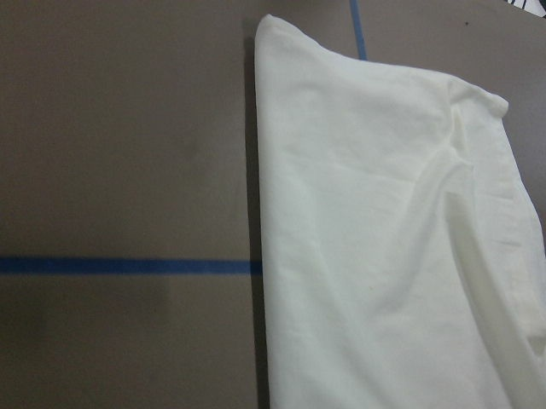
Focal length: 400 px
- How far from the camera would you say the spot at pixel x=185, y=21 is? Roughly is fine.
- 13 inches
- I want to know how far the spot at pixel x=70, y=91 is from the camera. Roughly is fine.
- 10 inches
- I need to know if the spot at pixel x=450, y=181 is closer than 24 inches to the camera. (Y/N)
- Y
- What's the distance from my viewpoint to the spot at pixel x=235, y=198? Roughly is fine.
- 11 inches
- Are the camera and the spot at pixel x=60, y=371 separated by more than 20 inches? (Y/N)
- N
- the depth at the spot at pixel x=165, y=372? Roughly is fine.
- 9 inches
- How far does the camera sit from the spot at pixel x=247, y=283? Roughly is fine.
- 11 inches
